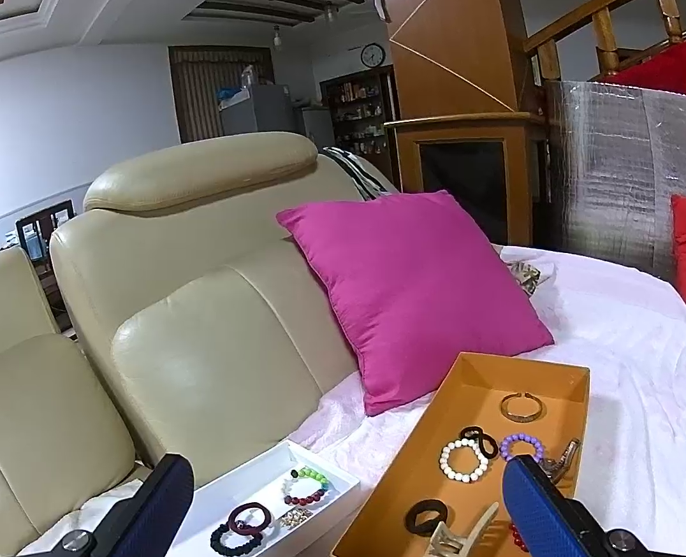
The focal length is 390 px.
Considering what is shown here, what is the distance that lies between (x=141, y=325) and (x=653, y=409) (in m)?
0.76

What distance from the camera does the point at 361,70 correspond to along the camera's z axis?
494.0 cm

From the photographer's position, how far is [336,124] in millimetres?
5488

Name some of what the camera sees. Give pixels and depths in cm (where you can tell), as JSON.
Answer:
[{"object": "orange box", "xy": [575, 387], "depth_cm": 45.8}, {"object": "magenta pillow", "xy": [409, 293], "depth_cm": 57.2}, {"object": "white bead bracelet", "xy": [464, 461]}]

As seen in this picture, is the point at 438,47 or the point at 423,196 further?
the point at 438,47

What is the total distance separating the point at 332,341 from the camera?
61.2 centimetres

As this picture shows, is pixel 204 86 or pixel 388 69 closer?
pixel 204 86

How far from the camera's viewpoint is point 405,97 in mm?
1118

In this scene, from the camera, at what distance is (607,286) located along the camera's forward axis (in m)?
0.71

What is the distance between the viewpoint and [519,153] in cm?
96.2

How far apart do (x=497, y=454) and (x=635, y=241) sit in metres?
0.99

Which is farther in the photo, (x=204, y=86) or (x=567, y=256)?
(x=204, y=86)

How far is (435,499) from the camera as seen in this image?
365 mm

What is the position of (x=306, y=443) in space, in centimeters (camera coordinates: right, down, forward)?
(-5.1, 22.6, 50.5)

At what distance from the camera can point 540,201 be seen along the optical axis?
115.2cm

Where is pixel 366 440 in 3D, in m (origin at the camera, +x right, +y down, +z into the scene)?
(0.032, 0.217, 0.496)

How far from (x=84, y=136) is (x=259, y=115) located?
6.371 ft

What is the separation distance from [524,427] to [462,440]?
0.09 meters
